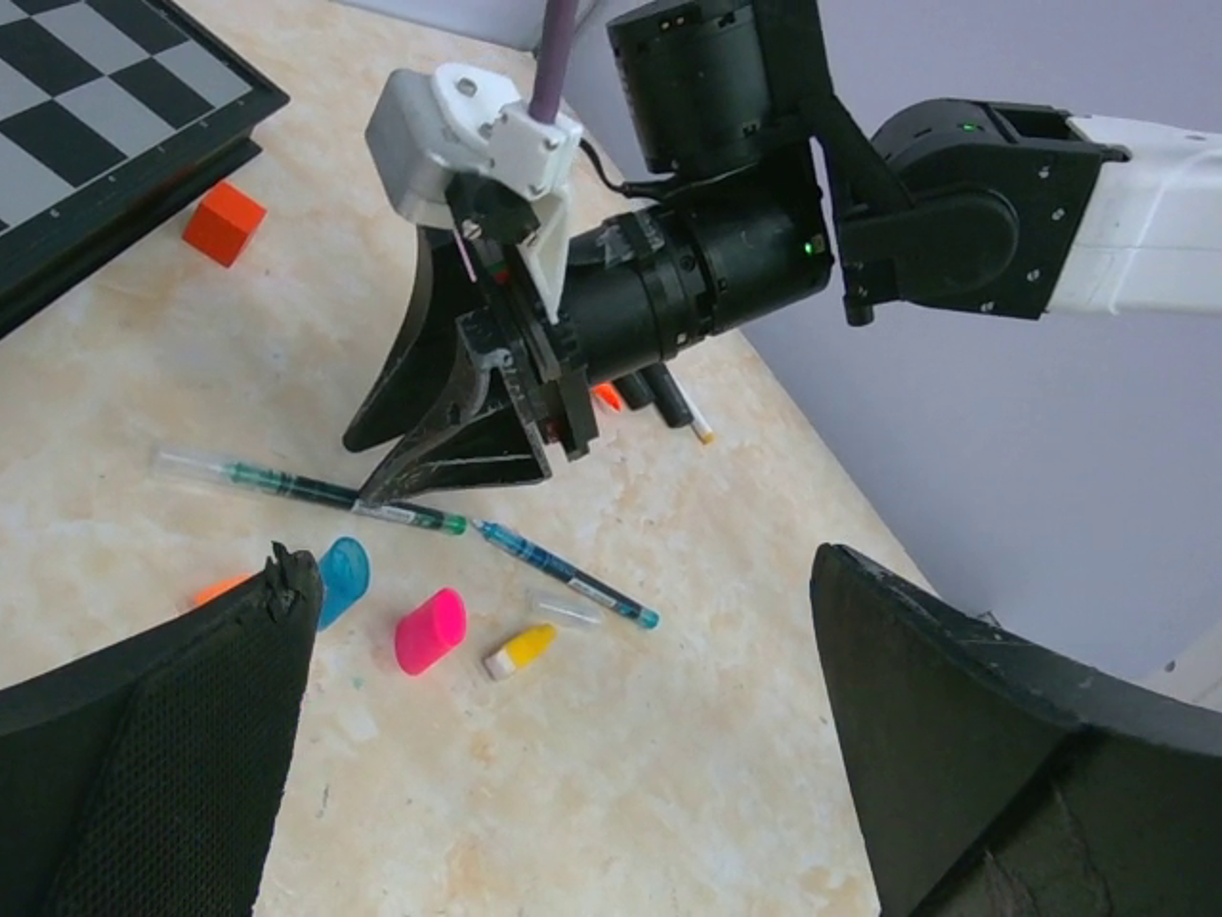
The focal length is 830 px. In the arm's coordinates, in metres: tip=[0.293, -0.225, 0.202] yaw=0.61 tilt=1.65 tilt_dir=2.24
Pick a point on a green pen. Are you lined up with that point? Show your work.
Green pen: pixel (178, 463)
Where the gripper would land if lowered straight down: (208, 867)
Gap right in the picture ≈ -0.058 m
Gap up in the picture ≈ 0.137 m
Picture right, in the arm's axes = (cos(yaw), sin(yaw)) = (cos(0.61), sin(0.61)) = (0.820, 0.573)
Picture up, in the arm's axes = (-sin(yaw), cos(yaw)) = (-0.573, 0.820)
Move = gap right × picture right + gap up × picture up = -0.058 × (0.820, 0.573) + 0.137 × (-0.573, 0.820) = (-0.126, 0.079) m
Goal = tip + move = (0.293, -0.225) + (-0.126, 0.079) = (0.167, -0.146) m
Length of the move = √((-0.126)² + 0.079²) = 0.149 m
Lined up (within 0.02 m)? 0.149 ≥ 0.02, so no
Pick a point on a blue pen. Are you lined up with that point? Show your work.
Blue pen: pixel (499, 533)
Where the gripper would land if lowered straight down: (208, 867)
Gap right in the picture ≈ 0.089 m
Gap up in the picture ≈ 0.174 m
Picture right, in the arm's axes = (cos(yaw), sin(yaw)) = (cos(0.61), sin(0.61)) = (0.820, 0.573)
Picture up, in the arm's axes = (-sin(yaw), cos(yaw)) = (-0.573, 0.820)
Move = gap right × picture right + gap up × picture up = 0.089 × (0.820, 0.573) + 0.174 × (-0.573, 0.820) = (-0.027, 0.194) m
Goal = tip + move = (0.293, -0.225) + (-0.027, 0.194) = (0.266, -0.031) m
Length of the move = √((-0.027)² + 0.194²) = 0.196 m
Lined up (within 0.02 m)? 0.196 ≥ 0.02, so no
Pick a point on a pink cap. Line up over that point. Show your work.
Pink cap: pixel (430, 631)
Where the gripper would land if lowered straight down: (208, 867)
Gap right in the picture ≈ 0.052 m
Gap up in the picture ≈ 0.093 m
Picture right, in the arm's axes = (cos(yaw), sin(yaw)) = (cos(0.61), sin(0.61)) = (0.820, 0.573)
Picture up, in the arm's axes = (-sin(yaw), cos(yaw)) = (-0.573, 0.820)
Move = gap right × picture right + gap up × picture up = 0.052 × (0.820, 0.573) + 0.093 × (-0.573, 0.820) = (-0.011, 0.106) m
Goal = tip + move = (0.293, -0.225) + (-0.011, 0.106) = (0.282, -0.119) m
Length of the move = √((-0.011)² + 0.106²) = 0.107 m
Lined up to begin with (within 0.02 m)? 0.107 ≥ 0.02, so no
